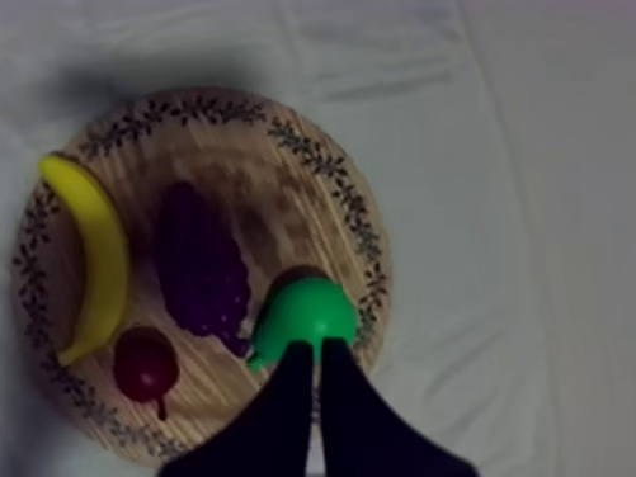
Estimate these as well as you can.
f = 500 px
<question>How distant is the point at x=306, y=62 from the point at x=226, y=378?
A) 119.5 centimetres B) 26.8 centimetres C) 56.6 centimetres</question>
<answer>B</answer>
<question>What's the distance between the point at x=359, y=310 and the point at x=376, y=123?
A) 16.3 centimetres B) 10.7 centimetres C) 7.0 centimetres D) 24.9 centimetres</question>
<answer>A</answer>
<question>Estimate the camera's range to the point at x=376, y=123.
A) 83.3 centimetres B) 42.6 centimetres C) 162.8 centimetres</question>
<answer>B</answer>
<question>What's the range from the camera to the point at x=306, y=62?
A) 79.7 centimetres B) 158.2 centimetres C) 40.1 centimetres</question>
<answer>C</answer>
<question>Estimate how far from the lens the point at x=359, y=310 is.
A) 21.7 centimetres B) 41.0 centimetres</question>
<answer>B</answer>
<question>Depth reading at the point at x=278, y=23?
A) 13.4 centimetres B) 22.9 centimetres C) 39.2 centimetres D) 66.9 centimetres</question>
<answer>C</answer>
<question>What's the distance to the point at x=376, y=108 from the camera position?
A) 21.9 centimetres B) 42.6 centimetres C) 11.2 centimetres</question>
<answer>B</answer>
